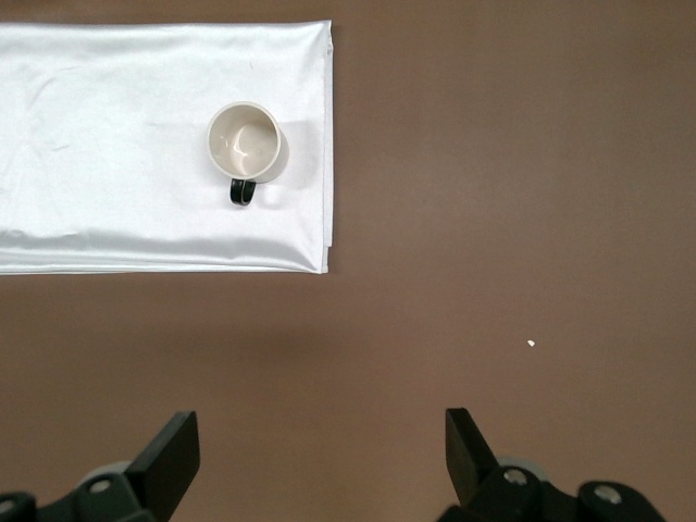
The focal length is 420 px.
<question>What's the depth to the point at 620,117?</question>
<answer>23.0 inches</answer>
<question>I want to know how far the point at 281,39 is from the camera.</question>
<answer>23.2 inches</answer>
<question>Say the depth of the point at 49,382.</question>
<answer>25.1 inches</answer>
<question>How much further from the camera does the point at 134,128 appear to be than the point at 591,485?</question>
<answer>19.9 inches</answer>
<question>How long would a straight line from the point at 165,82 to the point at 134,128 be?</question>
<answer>3.2 inches</answer>
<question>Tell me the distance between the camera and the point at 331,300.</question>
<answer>24.3 inches</answer>
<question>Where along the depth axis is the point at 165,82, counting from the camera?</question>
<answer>23.6 inches</answer>
